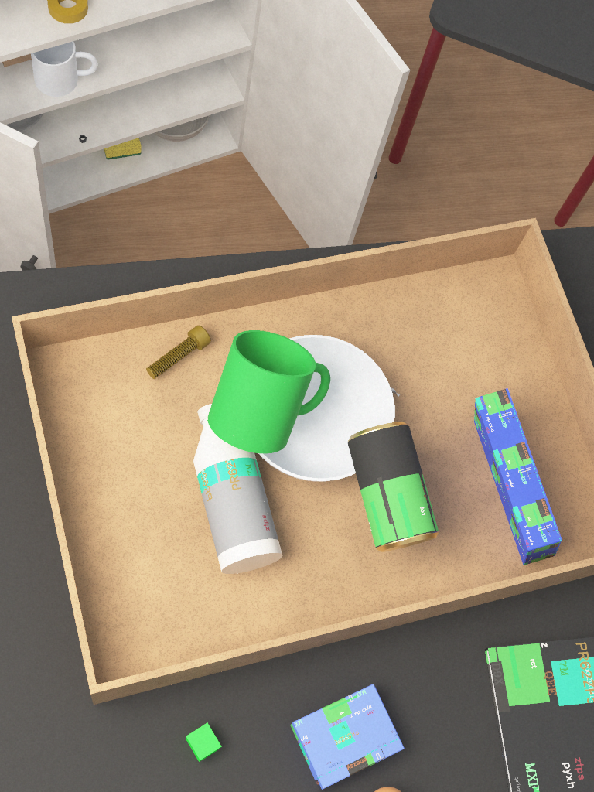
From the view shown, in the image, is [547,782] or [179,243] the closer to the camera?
[547,782]

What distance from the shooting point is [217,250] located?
2427 mm

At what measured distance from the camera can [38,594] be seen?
1.215 metres

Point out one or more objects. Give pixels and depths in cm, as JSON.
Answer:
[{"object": "bolt", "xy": [181, 350], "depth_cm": 131.0}, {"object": "mug", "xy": [263, 395], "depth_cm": 115.8}]

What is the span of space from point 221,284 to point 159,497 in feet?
0.788

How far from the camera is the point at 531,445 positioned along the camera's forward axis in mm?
1341

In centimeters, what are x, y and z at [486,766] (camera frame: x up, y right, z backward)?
(-37.6, 19.2, -120.5)

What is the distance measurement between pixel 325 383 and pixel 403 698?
33.4cm

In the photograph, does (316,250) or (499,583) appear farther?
(316,250)

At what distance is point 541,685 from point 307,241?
138.4 cm

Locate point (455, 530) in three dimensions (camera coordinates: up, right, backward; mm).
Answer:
(-146, 173, -1292)

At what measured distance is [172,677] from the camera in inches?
45.40

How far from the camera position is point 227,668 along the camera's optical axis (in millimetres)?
1201

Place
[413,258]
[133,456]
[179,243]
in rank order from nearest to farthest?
1. [133,456]
2. [413,258]
3. [179,243]

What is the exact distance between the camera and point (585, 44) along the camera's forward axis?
2.154 m

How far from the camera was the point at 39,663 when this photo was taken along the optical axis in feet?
3.903

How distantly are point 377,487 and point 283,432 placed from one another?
0.359ft

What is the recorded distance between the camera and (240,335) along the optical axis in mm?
1194
